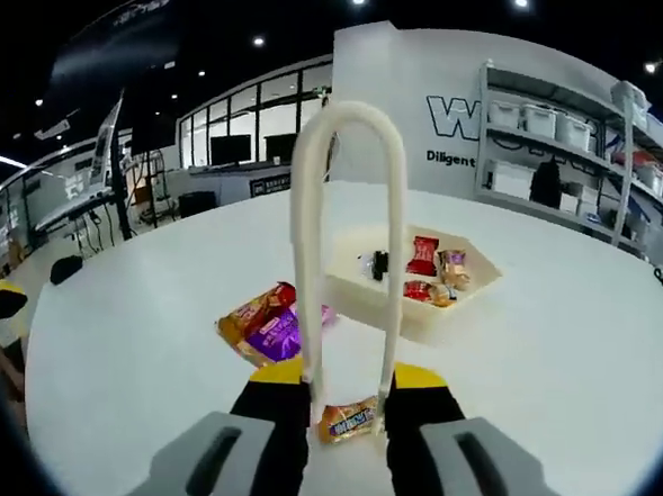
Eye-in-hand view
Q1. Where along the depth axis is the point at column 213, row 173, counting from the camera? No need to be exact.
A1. 2.1 m

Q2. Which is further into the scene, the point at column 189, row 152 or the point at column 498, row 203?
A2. the point at column 189, row 152

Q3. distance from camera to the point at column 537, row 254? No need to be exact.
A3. 0.3 m

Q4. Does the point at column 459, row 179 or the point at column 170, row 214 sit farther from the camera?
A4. the point at column 170, row 214

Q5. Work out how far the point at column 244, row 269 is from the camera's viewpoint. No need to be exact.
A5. 0.3 m

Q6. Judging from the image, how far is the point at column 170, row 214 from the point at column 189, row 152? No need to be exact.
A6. 2.0 m

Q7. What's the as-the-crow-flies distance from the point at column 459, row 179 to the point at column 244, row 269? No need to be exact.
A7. 2.4 m

